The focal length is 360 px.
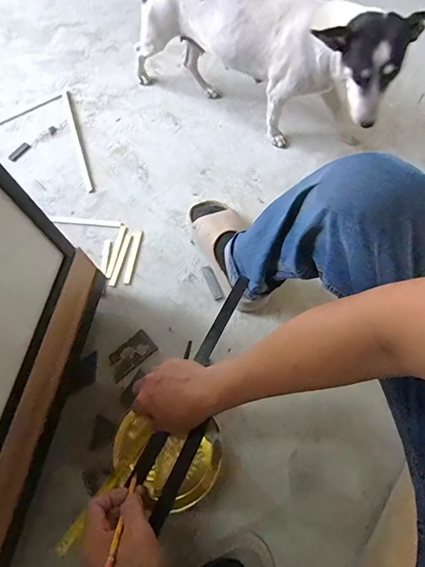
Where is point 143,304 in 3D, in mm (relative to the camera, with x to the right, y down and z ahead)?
(-159, 47, 836)

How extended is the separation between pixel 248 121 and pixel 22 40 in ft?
2.645

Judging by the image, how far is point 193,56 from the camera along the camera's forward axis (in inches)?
38.95

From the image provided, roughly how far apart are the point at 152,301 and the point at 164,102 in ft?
2.018

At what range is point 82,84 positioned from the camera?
1.090m

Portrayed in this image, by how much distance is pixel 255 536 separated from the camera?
0.650 metres

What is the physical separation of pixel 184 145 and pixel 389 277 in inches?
30.82

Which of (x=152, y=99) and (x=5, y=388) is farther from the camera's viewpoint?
(x=152, y=99)

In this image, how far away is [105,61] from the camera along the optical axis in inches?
44.20

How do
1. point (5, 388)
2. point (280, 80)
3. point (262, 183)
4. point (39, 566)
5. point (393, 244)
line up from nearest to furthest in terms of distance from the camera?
1. point (393, 244)
2. point (5, 388)
3. point (39, 566)
4. point (280, 80)
5. point (262, 183)

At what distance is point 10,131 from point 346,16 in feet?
3.031

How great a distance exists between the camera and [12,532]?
0.643 metres

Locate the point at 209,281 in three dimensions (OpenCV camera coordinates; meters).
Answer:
(-0.007, -0.005, 0.851)

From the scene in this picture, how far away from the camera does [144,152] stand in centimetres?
100.7

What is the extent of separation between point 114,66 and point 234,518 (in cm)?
123.8

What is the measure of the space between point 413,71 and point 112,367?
1.133 m

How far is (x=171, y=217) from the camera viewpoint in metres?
0.918

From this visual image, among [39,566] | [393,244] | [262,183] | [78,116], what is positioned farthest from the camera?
[78,116]

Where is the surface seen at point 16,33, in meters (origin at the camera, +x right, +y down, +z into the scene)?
(-0.642, -0.818, 1.193)

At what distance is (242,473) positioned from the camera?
0.703 meters

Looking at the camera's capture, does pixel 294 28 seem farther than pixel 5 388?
Yes

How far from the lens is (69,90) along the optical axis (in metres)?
1.088

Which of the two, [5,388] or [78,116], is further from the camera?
[78,116]
